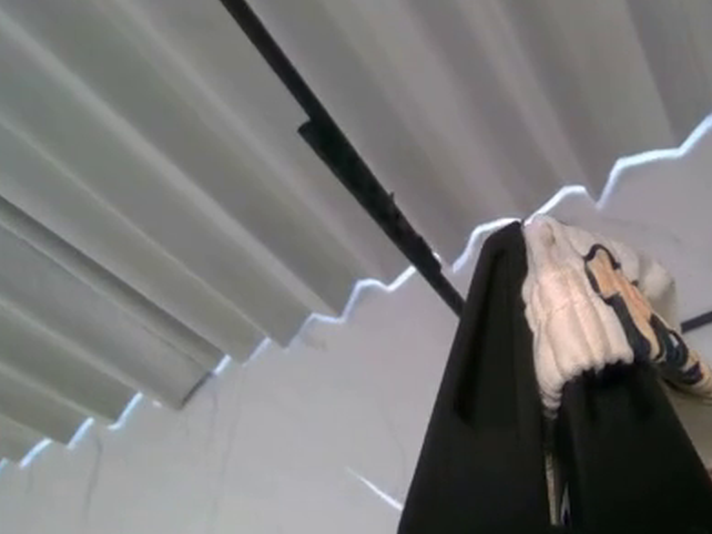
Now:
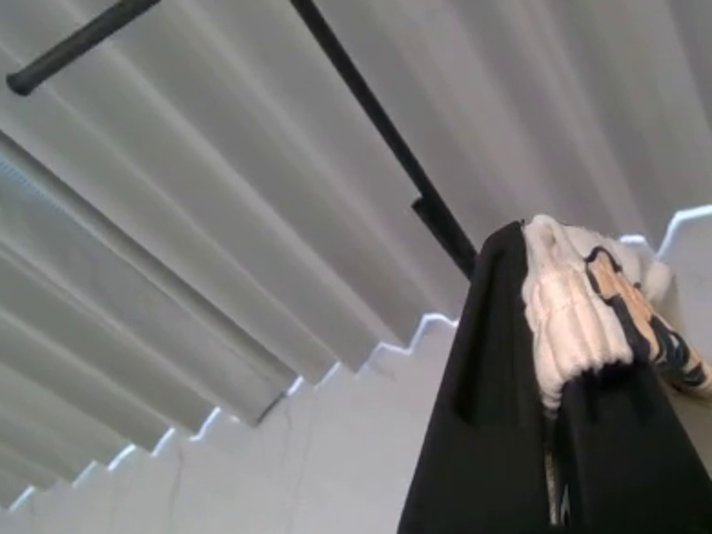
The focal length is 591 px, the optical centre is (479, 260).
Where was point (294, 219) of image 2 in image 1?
[202, 178]
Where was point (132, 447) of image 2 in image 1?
[45, 441]
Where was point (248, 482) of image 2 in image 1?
[172, 469]
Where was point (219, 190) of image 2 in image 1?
[112, 147]
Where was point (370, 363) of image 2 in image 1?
[301, 335]
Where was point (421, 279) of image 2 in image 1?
[349, 241]
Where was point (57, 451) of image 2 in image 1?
out of view
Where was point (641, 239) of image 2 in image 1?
[582, 190]
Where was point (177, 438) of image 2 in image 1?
[95, 427]
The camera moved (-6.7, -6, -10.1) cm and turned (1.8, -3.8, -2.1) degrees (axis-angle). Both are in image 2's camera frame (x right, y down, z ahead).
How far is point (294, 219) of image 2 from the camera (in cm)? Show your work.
Match in image 1: (202, 178)
Lens distortion: small
With the camera's turn undone = (202, 178) rotated by (-1.8, 3.8, 2.1) degrees = (252, 190)
Parallax in x = 252 - 294 = -42 px
Pixels from centre = 252 - 479 = -227 px
Depth = (focal length * move right - pixels from centre * move ahead) / parallax = (591 * (-6.7) - (-227) * (-10.1)) / (-42) = (-3959.7 - 2292.7) / (-42) = -6252.4 / (-42) = 148.9 cm
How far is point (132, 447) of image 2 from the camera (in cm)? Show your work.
Match in image 1: (45, 441)
Lens distortion: too large to triangulate
Depth ~ 202.8 cm
